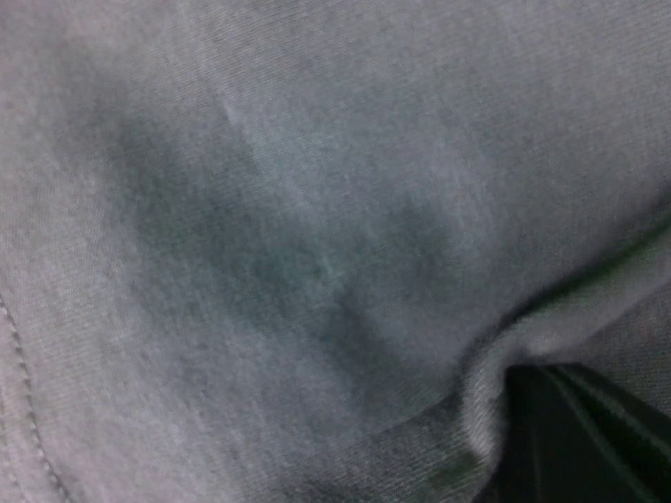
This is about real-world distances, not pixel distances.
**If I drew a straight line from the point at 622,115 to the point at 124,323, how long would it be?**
Around 0.087 m.

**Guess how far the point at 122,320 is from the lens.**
Around 0.104 m.

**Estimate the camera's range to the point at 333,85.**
Around 0.102 m.

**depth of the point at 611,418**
Around 0.091 m.

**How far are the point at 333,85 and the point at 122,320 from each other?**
Around 0.052 m.

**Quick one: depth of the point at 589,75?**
Around 0.102 m.

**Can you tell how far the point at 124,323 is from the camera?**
Around 0.104 m.

